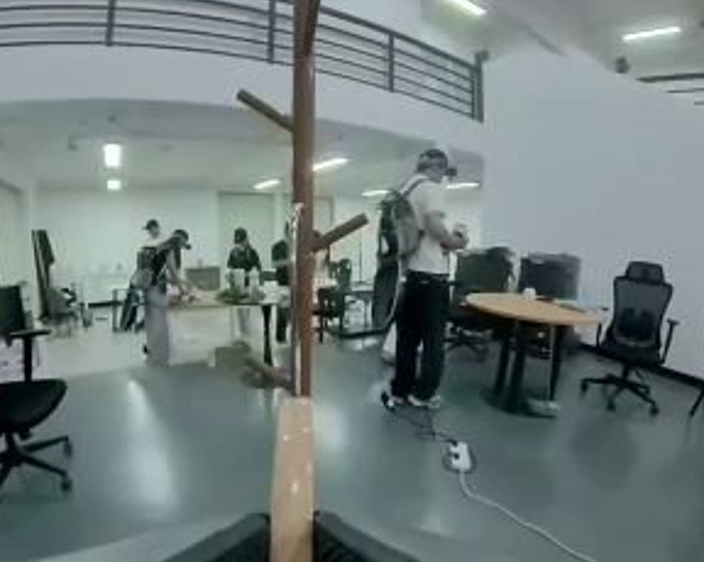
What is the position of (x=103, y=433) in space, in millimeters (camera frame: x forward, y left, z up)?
(2031, 1685, -1025)

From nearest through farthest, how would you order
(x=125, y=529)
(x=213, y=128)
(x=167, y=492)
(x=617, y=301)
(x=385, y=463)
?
(x=125, y=529) < (x=167, y=492) < (x=385, y=463) < (x=617, y=301) < (x=213, y=128)

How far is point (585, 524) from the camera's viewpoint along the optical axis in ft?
4.913

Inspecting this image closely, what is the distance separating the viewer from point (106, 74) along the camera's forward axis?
8.819 ft

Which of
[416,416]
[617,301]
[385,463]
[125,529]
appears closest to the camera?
[125,529]

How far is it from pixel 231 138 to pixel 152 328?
8.634 ft

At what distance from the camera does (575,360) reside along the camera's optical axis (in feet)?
13.696

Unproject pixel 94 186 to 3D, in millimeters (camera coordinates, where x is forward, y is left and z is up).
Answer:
(5839, 4697, 1897)

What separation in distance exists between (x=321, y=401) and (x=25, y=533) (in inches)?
87.88

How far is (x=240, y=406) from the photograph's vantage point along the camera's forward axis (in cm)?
267.9

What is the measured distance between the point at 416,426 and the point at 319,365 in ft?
4.977

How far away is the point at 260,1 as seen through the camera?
355.9 centimetres

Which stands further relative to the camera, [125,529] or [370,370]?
[370,370]

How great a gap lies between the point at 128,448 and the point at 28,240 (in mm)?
5866

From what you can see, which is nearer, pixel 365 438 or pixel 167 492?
pixel 167 492

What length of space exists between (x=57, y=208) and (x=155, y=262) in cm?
386.5

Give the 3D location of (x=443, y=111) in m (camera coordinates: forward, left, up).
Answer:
(5.166, -1.335, 2.426)

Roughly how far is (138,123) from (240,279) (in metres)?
2.277

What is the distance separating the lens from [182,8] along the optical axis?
10.189ft

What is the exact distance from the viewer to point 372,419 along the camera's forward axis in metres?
2.630

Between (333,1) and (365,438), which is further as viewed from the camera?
(333,1)

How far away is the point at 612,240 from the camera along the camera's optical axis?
392.0 cm

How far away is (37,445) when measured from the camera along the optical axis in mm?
1530
